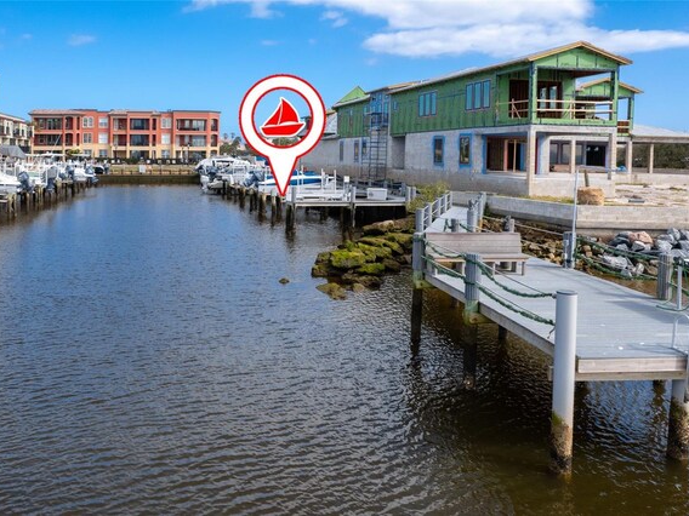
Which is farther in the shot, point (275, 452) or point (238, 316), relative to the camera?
point (238, 316)

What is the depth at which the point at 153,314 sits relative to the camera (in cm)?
2373

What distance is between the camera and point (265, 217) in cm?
5868

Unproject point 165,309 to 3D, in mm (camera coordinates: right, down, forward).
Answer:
(-5394, 1554, 24445)

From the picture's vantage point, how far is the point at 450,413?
15355mm

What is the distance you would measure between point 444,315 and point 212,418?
10178 mm

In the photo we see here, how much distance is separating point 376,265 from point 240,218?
29.2m

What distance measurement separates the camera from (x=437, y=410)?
15518mm

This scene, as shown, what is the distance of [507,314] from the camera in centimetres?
1450

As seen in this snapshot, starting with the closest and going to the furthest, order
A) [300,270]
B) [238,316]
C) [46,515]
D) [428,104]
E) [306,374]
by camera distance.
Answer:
[46,515] < [306,374] < [238,316] < [300,270] < [428,104]

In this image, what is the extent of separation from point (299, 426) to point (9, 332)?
10268 millimetres

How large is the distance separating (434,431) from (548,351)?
9.85 ft

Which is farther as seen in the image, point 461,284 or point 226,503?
point 461,284

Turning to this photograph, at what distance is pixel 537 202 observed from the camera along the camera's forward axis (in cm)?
3511

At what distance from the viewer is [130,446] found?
44.3 feet

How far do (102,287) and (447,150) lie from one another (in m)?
27.1

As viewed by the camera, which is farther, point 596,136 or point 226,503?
point 596,136

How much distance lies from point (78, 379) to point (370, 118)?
50.8 meters

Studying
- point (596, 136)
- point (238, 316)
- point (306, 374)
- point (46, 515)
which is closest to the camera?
point (46, 515)

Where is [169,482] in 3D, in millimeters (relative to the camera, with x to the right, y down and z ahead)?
(-2645, 3396, 12238)

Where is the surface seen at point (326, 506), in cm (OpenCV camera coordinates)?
(-25, 357, 1160)

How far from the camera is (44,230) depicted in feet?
156

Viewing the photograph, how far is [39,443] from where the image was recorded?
13.5 m
